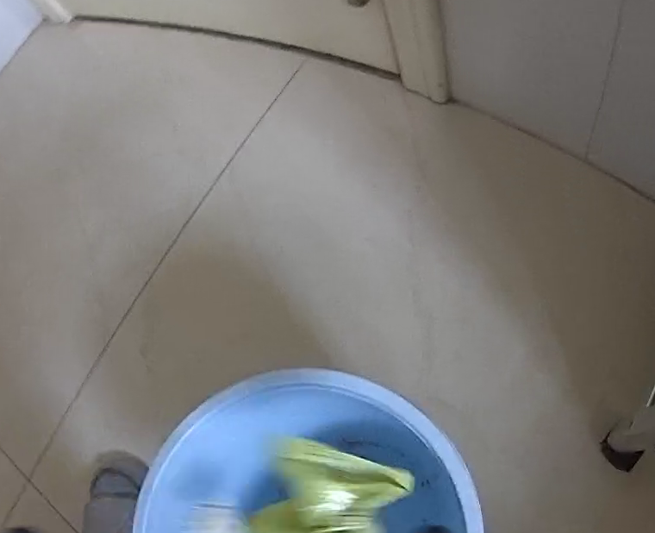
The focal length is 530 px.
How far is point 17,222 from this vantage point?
0.874m

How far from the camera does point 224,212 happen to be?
77.0 cm

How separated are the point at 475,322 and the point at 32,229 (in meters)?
0.751

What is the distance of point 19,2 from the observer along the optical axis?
3.521 feet

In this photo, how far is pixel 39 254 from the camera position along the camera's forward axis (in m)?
0.827

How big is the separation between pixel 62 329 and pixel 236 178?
1.176 ft

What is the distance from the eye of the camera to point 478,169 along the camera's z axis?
0.714 meters

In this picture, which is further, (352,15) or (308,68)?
(308,68)

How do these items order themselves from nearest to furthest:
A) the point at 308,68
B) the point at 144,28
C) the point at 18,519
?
the point at 18,519 < the point at 308,68 < the point at 144,28

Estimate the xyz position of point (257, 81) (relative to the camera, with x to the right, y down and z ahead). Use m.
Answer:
(-0.104, -0.316, 0.859)

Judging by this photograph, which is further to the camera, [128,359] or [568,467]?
[128,359]

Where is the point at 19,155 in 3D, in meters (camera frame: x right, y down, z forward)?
(-0.608, -0.259, 0.949)

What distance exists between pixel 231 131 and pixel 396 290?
37.3cm

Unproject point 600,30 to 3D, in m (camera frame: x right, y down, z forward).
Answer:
(0.297, -0.264, 0.474)

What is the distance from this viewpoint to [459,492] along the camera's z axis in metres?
0.320

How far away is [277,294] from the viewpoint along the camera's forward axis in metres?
0.703

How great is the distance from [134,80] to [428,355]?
2.429 feet

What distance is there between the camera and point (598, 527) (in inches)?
20.35

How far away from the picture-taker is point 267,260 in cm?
72.5

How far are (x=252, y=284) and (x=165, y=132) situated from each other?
0.339 metres

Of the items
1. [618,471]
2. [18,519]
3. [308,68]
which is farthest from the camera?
[308,68]

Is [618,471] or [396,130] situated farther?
[396,130]

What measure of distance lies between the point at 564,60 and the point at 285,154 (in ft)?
1.386
